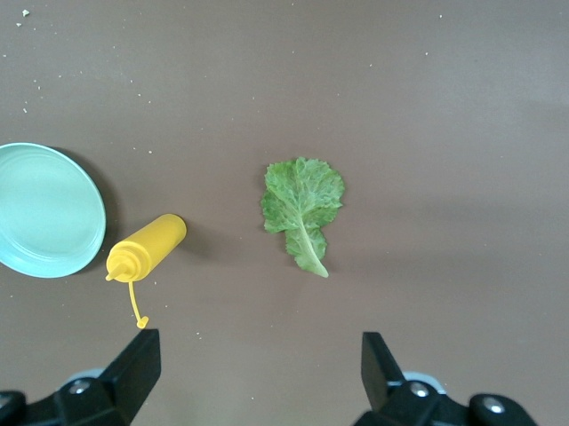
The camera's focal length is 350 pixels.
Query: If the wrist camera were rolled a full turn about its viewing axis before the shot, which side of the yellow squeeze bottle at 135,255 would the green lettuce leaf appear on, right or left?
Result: right
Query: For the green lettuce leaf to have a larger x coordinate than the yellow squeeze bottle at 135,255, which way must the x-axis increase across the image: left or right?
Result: right
